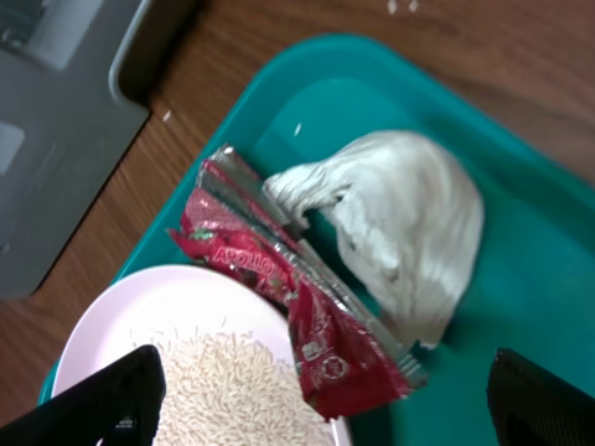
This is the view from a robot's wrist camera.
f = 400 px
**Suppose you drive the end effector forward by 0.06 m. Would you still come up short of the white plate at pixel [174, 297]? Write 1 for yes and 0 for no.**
1

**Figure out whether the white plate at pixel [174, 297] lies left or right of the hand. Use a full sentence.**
Compared with the jaws, the white plate at pixel [174, 297] is off to the left.

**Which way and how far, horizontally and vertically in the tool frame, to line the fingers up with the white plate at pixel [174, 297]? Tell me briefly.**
Shift 0.078 m to the left and 0.052 m down.

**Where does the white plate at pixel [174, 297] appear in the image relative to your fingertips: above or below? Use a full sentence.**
The white plate at pixel [174, 297] appears above the fingertips in the image.

